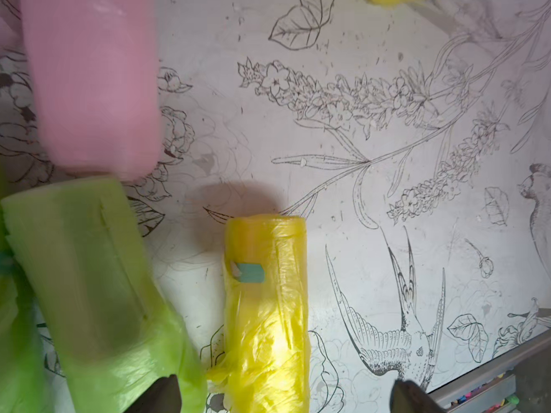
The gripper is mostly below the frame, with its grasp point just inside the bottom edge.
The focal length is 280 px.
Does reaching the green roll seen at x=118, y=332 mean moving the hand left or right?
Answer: left
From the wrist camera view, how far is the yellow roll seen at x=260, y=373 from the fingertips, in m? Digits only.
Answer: 0.071
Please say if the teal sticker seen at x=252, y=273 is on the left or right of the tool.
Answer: left
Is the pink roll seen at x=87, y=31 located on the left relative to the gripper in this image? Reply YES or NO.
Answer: YES
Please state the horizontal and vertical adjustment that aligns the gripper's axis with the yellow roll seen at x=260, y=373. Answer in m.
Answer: left by 0.016 / down by 0.051
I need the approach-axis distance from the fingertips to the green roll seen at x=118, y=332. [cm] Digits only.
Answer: 3.5
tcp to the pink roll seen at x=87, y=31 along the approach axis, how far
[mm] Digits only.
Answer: 84
